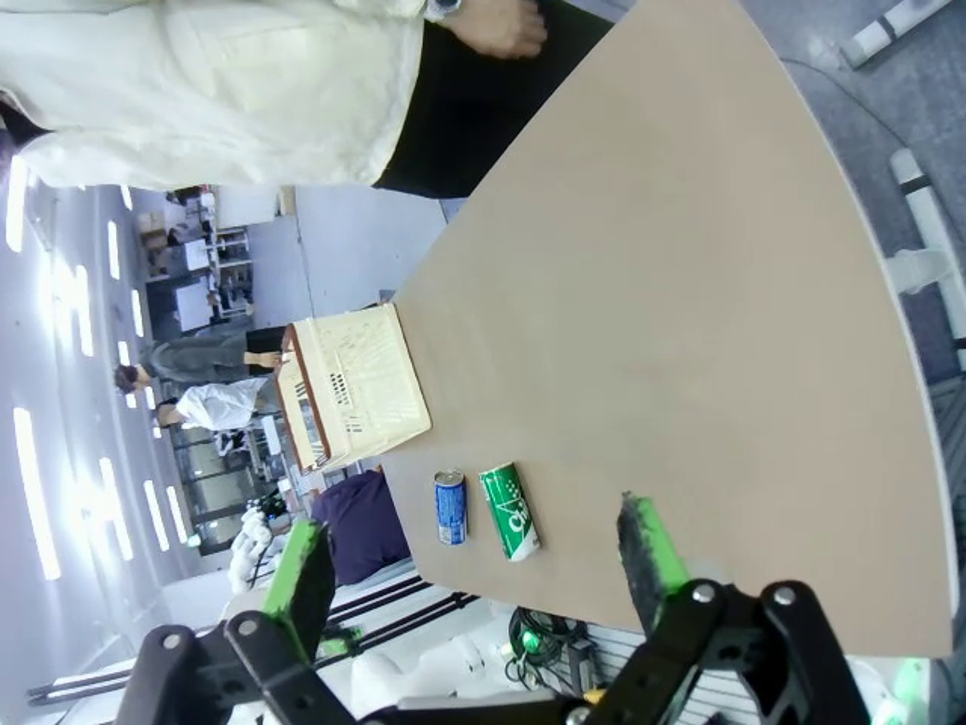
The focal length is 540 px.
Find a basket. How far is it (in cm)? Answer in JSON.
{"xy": [350, 396], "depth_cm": 95.1}
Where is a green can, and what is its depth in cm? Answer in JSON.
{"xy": [501, 482], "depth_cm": 74.7}
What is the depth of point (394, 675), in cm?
99.0
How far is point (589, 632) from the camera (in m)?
0.948
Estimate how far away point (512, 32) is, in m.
0.626
